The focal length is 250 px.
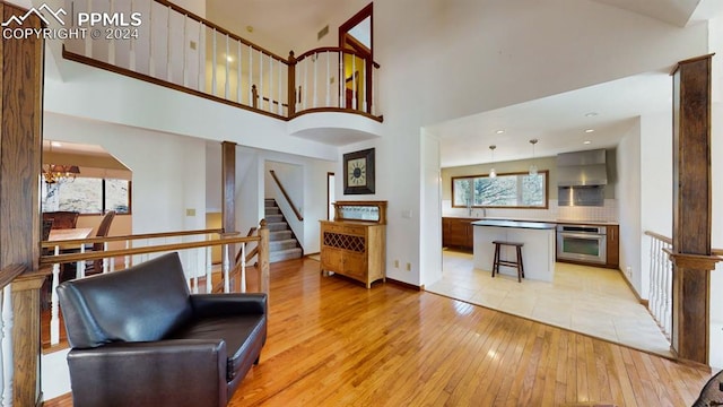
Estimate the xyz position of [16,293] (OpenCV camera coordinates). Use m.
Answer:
(-1.85, 0.48, 1.33)

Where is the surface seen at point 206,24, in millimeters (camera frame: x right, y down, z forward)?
(-1982, -2285, 3158)

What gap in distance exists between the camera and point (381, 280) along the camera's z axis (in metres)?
4.14

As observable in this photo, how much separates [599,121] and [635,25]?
1.44 meters

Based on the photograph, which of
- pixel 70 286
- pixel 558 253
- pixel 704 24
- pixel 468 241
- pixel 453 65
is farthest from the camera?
pixel 468 241

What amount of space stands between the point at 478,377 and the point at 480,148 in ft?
14.1

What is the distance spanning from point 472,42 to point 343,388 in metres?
3.95

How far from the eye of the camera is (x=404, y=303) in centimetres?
325

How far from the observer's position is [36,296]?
138cm

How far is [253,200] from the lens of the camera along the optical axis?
5465 millimetres

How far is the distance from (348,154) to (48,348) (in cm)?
406

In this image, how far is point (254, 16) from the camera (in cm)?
518

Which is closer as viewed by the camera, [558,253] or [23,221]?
[23,221]

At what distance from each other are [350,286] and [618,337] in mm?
3052

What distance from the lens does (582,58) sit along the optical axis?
243 cm

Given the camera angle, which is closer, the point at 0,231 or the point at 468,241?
the point at 0,231

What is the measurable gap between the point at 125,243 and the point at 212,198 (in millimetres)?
1819

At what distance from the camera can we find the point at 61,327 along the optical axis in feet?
8.04

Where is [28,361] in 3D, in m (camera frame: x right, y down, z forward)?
(-1.81, 0.86, 1.35)

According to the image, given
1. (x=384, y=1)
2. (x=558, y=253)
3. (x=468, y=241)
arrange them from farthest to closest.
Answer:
(x=468, y=241), (x=558, y=253), (x=384, y=1)

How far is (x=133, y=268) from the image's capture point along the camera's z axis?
167cm

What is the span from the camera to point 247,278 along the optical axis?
437 cm

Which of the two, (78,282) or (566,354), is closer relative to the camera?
(78,282)
